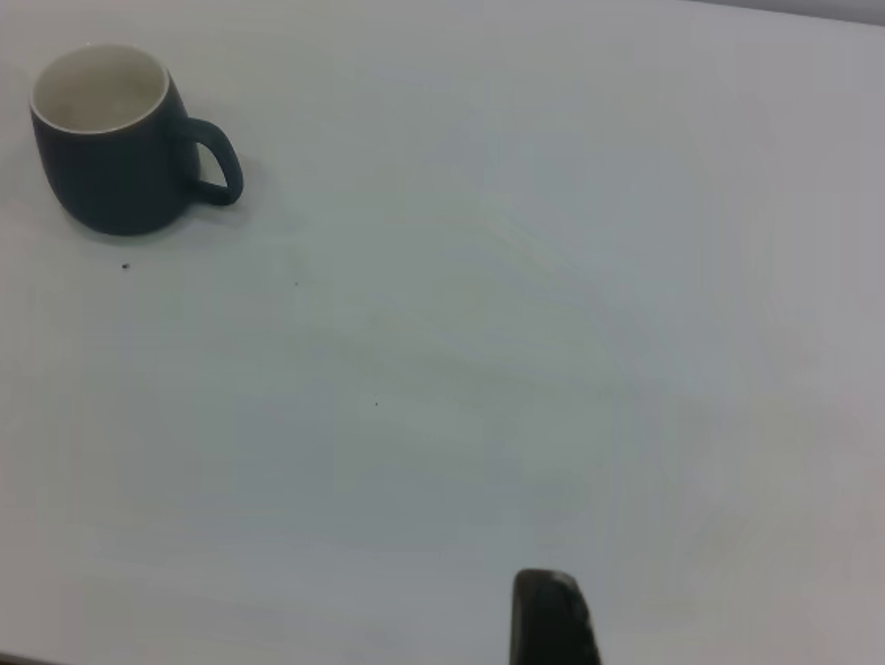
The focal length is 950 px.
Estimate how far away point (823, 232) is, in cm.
60.7
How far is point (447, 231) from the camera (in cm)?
61.0
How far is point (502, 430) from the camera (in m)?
0.533
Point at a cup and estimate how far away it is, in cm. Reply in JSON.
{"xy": [119, 141], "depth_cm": 53.8}
